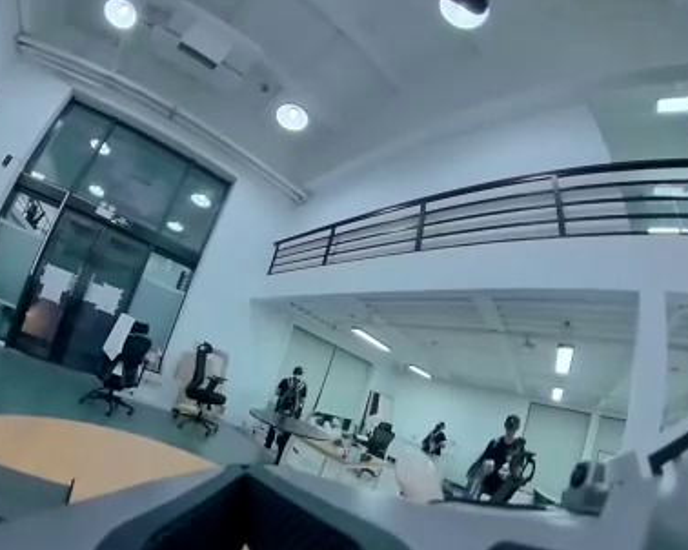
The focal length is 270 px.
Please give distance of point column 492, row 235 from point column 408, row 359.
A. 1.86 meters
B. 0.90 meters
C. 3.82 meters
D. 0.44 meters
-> C.
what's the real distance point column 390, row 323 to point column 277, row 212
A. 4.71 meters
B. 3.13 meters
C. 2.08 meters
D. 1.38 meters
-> B.
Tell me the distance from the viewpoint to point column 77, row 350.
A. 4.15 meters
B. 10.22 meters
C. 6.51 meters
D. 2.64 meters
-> D.
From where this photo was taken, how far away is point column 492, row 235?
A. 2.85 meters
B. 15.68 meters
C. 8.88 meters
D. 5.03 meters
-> A.
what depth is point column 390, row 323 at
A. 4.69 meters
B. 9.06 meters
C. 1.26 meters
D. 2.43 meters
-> A.
